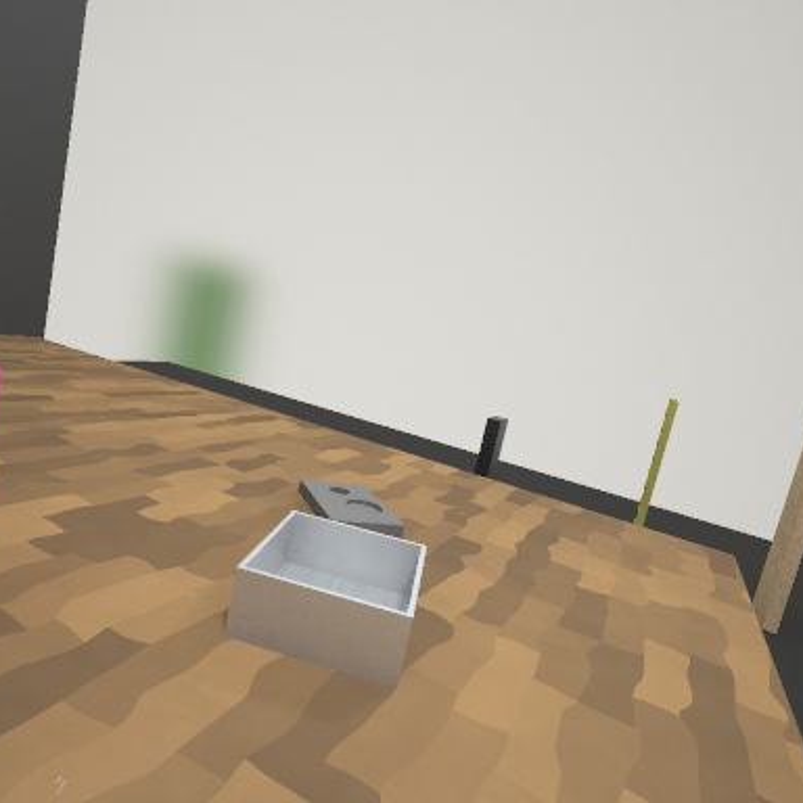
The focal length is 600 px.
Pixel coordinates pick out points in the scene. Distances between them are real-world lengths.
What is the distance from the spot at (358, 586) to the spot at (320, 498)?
11.3 cm.
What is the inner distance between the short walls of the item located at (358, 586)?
7.7 cm.
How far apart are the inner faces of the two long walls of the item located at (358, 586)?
6.8 cm.
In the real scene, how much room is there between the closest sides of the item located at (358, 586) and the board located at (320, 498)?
6.0 cm.
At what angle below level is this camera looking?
7°.
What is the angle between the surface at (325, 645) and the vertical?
0°.
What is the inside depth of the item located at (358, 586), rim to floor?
2.8 cm.
